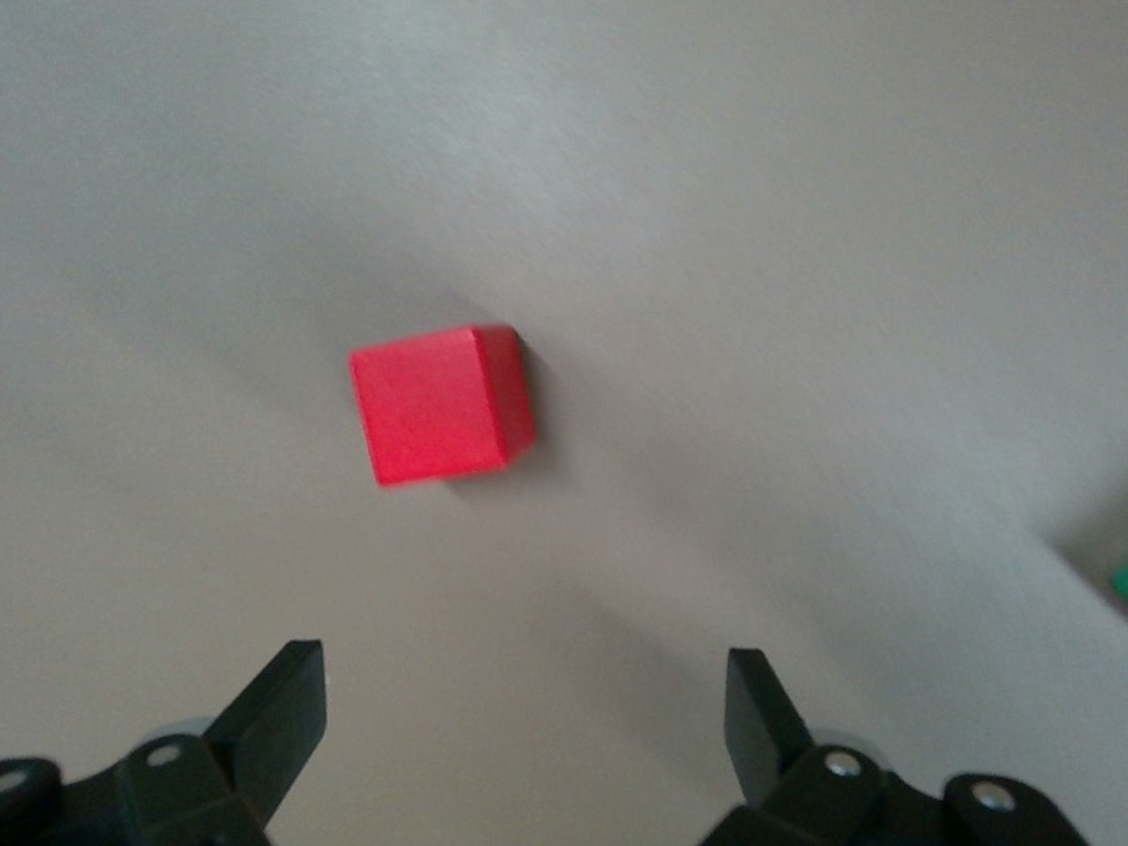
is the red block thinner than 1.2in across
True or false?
False
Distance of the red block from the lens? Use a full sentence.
Looking through the camera, the red block is about 9.3in away.
